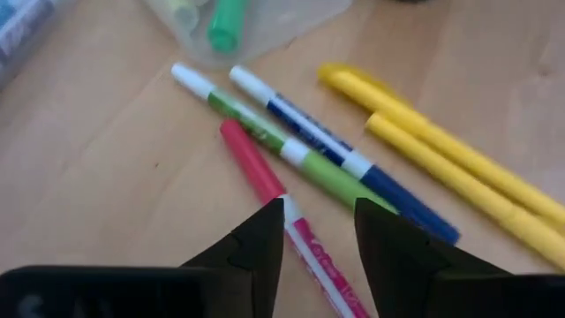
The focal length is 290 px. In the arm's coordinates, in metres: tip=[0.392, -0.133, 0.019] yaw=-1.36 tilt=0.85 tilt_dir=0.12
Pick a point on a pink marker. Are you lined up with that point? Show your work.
Pink marker: at (264, 180)
Going straight down, the gripper lands at: (304, 224)
Gap right in the image ~ -0.018 m
Gap up in the image ~ 0.018 m
Image right, in the arm's axes = (cos(yaw), sin(yaw)) = (cos(-1.36), sin(-1.36)) = (0.209, -0.978)
Image up, in the arm's axes = (-sin(yaw), cos(yaw)) = (0.978, 0.209)
Move = gap right * image right + gap up * image up = -0.018 * (0.209, -0.978) + 0.018 * (0.978, 0.209) = (0.014, 0.021) m
New position = tip + move = (0.392, -0.133) + (0.014, 0.021) = (0.406, -0.112) m
Distance to move = sqrt(0.014**2 + 0.021**2) = 0.025 m
Lined up (within 0.02 m)? 0.025 >= 0.02, so no
